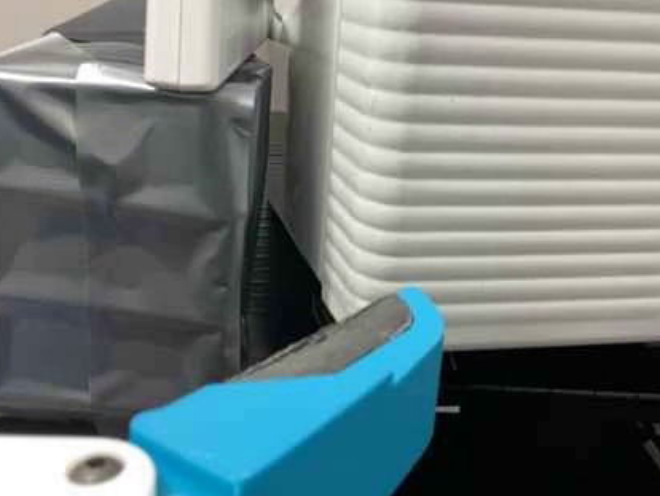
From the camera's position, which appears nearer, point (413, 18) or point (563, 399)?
point (413, 18)

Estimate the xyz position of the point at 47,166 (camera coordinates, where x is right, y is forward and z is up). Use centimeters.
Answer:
(-8.3, 20.2, 2.4)

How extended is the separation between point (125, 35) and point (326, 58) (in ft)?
0.247

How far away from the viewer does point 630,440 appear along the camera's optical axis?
499mm

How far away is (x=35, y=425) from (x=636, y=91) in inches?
8.64

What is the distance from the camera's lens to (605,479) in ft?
1.523

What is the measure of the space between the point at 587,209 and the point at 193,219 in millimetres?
114

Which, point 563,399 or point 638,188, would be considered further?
point 563,399

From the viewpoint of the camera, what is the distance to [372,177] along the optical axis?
0.189 meters

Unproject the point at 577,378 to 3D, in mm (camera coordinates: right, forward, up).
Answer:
(98, 280, -51)

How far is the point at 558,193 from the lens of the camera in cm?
19.5

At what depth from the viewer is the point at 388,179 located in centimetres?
18.7

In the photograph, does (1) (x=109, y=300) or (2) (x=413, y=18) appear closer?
(2) (x=413, y=18)

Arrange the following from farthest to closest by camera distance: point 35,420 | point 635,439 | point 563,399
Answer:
point 635,439, point 563,399, point 35,420

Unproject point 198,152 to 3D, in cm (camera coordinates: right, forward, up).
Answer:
(-3.8, 20.1, 2.8)

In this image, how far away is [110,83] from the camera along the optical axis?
0.194 metres

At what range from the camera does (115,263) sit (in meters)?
0.215

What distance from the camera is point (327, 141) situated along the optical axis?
8.64 inches

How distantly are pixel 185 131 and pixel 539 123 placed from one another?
0.323 feet

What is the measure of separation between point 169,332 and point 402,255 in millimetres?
82

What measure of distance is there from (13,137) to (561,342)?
173 mm

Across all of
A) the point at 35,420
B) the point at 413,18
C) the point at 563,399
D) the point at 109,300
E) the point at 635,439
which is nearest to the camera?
the point at 413,18

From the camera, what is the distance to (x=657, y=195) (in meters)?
0.200
